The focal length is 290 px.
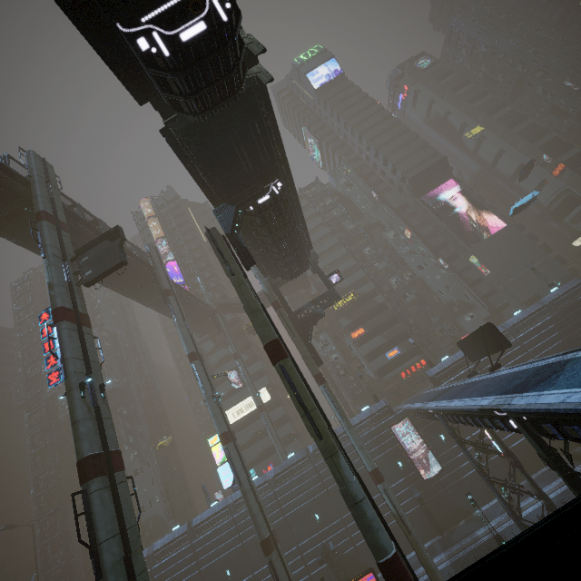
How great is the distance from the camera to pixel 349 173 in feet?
222

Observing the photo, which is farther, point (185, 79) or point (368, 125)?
point (368, 125)

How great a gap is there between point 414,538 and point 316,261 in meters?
27.3

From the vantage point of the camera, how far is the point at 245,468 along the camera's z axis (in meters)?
27.2

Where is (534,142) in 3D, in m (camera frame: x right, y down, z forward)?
(54.64, -33.27, 65.12)

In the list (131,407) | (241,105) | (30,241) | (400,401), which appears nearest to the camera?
(241,105)

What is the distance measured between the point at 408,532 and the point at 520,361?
2543cm

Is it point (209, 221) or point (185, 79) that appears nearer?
point (185, 79)

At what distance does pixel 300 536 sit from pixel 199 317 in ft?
113

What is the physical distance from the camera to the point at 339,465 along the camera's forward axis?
37.8 ft

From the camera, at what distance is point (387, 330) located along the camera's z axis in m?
49.8

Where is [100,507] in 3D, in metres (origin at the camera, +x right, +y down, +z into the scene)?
(-8.47, 9.64, 12.94)

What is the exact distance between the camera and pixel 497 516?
28578 mm

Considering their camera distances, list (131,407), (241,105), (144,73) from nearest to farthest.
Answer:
(144,73) < (241,105) < (131,407)

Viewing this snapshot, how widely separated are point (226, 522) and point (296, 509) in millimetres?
9047

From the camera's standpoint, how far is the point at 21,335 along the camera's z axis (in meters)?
69.6

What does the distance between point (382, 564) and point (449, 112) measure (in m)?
96.3

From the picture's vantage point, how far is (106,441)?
49.2 ft

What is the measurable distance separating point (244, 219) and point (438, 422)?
3322cm

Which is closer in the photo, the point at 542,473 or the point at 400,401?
the point at 542,473

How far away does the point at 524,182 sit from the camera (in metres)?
68.1

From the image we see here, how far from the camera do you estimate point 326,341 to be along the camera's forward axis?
53031mm

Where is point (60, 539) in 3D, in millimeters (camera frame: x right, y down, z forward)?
(-41045, 44445, 51812)
